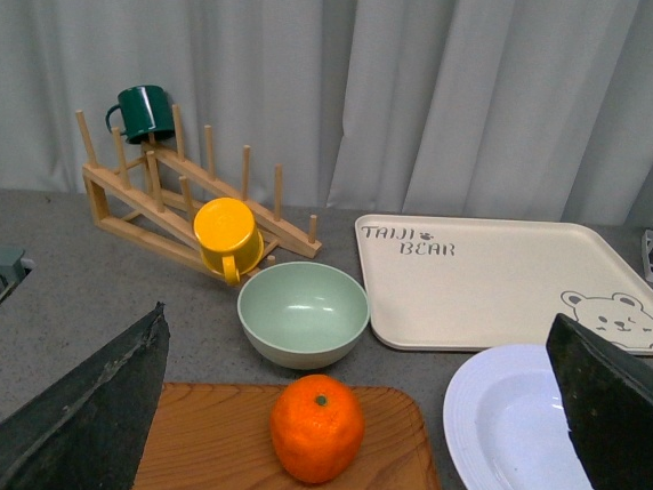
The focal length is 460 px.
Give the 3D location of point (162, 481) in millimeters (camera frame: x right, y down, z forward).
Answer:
(-127, 184, 348)

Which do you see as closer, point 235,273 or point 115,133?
point 235,273

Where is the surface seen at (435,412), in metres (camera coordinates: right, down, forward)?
(0.103, 0.159, 0.433)

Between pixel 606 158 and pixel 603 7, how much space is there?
0.769 feet

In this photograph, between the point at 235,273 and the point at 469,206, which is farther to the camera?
the point at 469,206

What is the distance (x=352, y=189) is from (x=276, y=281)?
0.911ft

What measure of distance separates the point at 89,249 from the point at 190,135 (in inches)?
8.75

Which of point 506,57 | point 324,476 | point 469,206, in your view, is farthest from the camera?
point 469,206

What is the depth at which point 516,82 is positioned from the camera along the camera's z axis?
64.5cm

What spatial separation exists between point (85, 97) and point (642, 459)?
757 mm

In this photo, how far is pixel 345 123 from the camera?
662mm

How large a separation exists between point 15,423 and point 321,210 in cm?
69.4

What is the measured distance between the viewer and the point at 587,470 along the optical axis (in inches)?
3.50

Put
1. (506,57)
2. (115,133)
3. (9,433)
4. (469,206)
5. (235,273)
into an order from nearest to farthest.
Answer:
(9,433) → (235,273) → (115,133) → (506,57) → (469,206)

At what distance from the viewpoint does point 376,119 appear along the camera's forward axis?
665 mm

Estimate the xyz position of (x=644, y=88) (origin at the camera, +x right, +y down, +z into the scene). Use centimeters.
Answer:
(45.7, -22.5, 66.2)

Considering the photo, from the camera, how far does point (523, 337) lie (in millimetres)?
530

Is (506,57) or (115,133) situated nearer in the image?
(115,133)

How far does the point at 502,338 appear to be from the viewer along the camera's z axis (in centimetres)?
52.5

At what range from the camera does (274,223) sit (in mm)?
632

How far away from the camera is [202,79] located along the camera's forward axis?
65.7cm

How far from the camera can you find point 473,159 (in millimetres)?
700

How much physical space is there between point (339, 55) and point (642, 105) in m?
0.449
